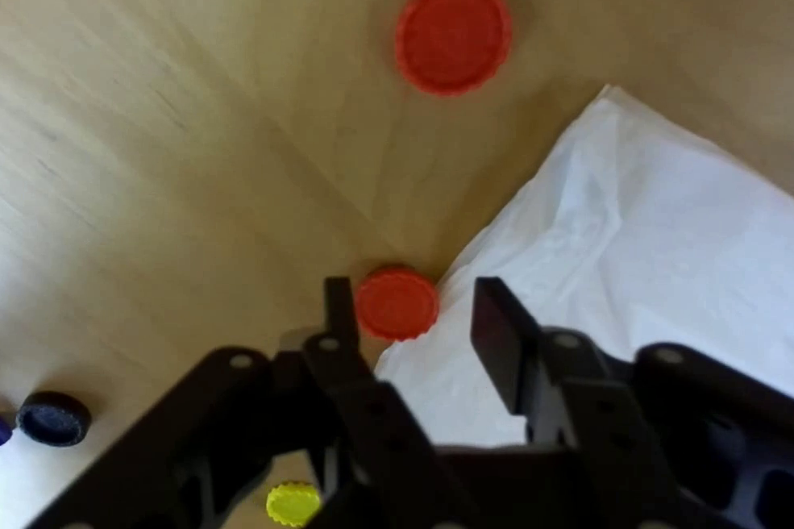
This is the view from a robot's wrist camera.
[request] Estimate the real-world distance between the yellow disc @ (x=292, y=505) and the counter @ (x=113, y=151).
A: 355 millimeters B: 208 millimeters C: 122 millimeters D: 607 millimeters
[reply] B
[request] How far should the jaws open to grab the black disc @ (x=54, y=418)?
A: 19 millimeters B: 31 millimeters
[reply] B
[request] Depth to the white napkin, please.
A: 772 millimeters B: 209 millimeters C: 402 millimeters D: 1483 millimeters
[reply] B
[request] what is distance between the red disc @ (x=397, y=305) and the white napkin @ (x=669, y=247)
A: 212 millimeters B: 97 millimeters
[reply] B
